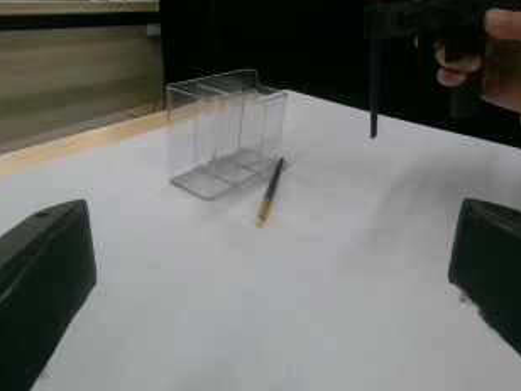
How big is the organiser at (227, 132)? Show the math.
Actual size ~ 13.2 cm
Opposite edges: (227, 73), (227, 192)
Size in the image = 192 - 73 = 119 px
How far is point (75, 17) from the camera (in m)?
1.121
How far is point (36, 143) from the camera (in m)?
1.559
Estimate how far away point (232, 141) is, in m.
0.349
